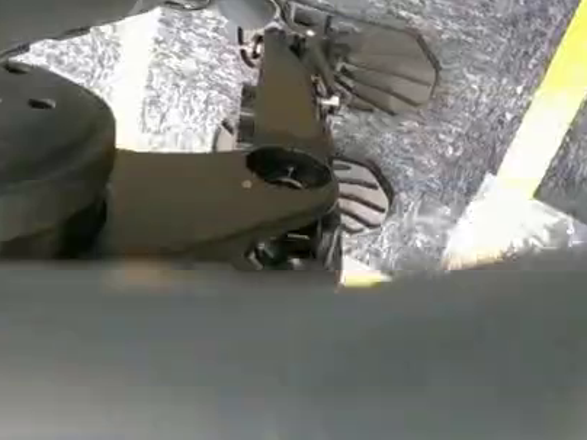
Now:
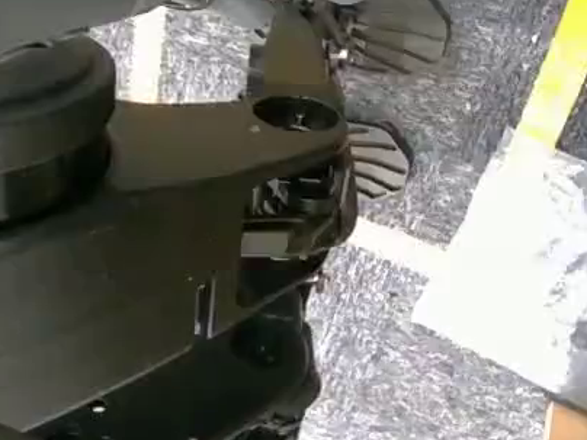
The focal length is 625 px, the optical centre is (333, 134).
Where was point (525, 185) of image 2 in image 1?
[502, 232]
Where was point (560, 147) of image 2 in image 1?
[538, 197]
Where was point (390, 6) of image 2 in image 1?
[380, 49]
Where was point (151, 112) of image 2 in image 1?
[147, 161]
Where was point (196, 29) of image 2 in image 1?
[185, 53]
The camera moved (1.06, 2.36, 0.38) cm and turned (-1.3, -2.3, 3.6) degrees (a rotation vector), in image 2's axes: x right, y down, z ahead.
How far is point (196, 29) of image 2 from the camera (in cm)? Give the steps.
Match in image 1: (185, 53)
Lens distortion: small
Without the rotation = (185, 53) rotated by (1.3, 2.3, -3.6) degrees = (206, 48)
Parallax in y = 48 - 29 = 19 px
Pixels from centre = 48 - 134 = -86 px
Depth = (focal length · move down - pixels from centre · move ahead) / parallax = (625 · 2.36 - (-86) · 0.38) / 19 = (1475 - (-32.68)) / 19 = 1507.68 / 19 = 79.4 cm
